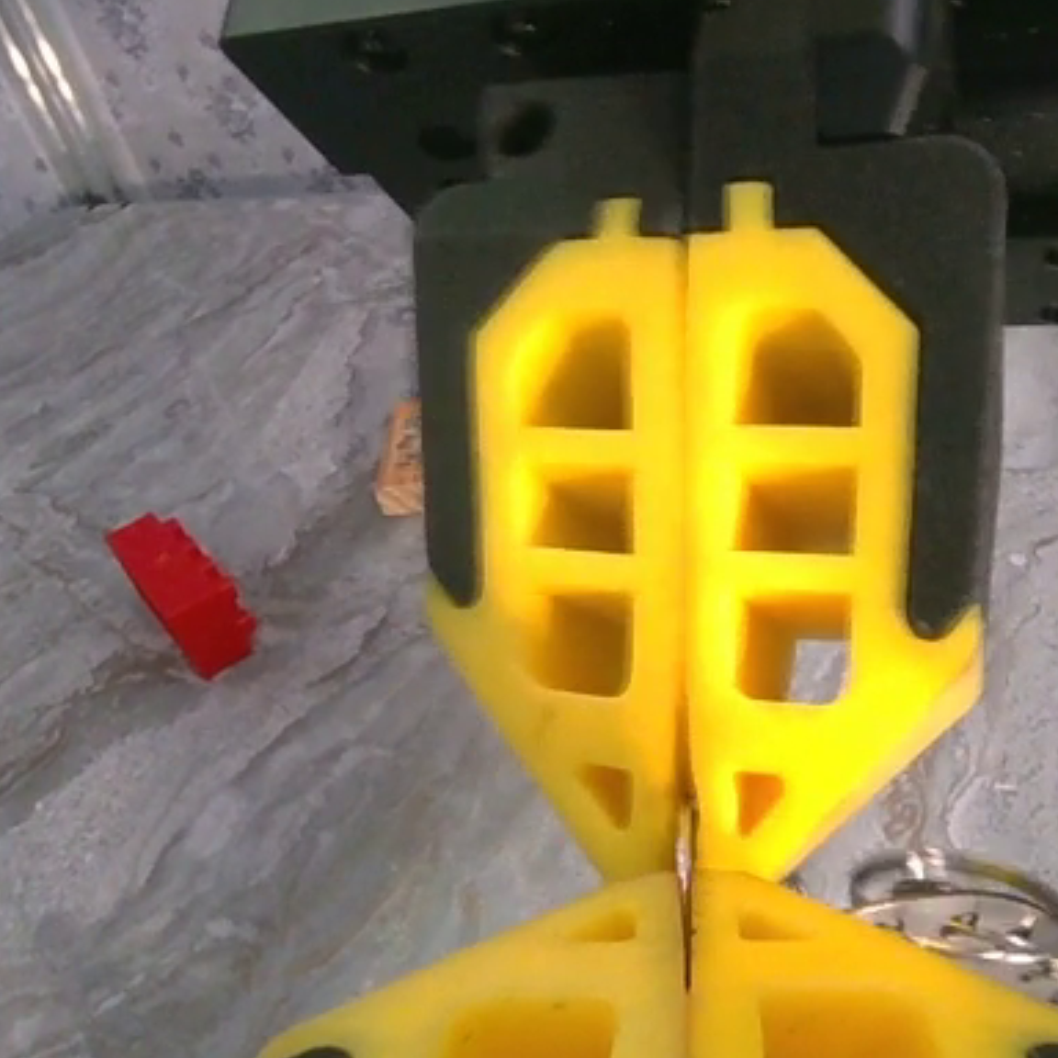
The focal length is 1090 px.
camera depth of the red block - 0.360 meters
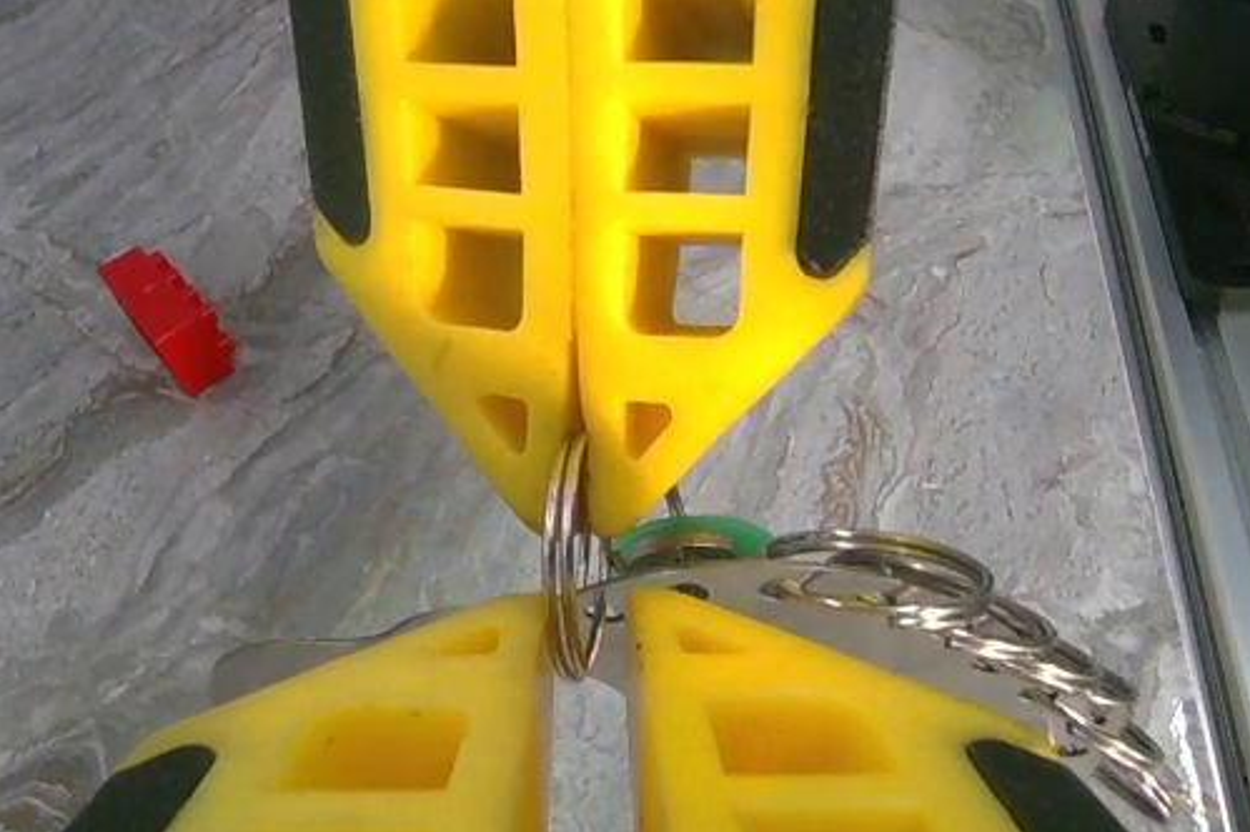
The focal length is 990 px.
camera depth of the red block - 0.360 meters
